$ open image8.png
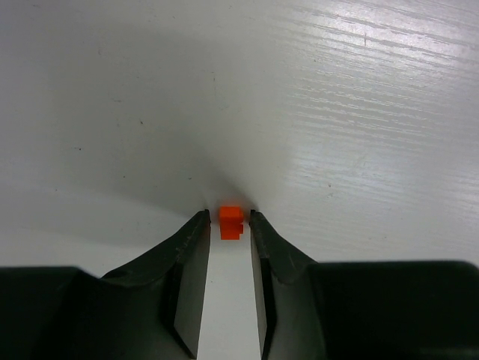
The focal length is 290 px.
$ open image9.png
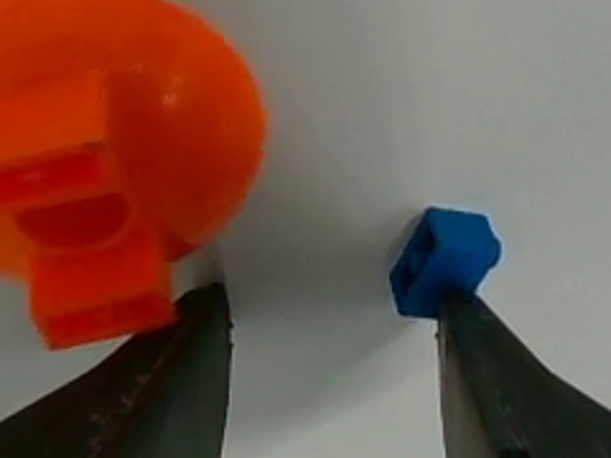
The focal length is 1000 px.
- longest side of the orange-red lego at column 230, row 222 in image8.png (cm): 1.7
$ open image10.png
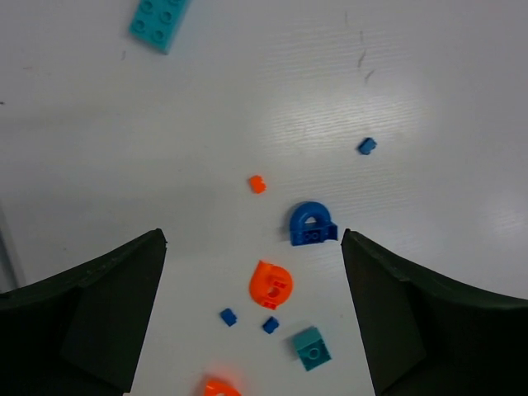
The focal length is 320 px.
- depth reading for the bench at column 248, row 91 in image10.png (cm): 30.0
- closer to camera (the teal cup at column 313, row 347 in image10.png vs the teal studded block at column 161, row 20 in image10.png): teal studded block
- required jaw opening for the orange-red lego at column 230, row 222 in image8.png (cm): 1.2
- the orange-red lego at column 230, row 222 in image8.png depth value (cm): 14.2
